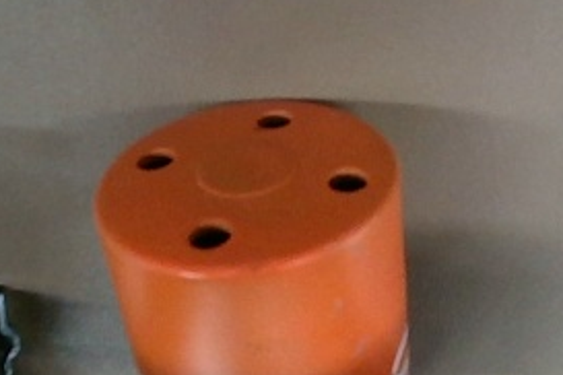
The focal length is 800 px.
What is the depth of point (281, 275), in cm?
10.4
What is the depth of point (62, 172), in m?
0.147
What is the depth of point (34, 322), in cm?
16.8
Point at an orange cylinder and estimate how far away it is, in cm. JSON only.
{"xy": [250, 225], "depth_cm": 10.9}
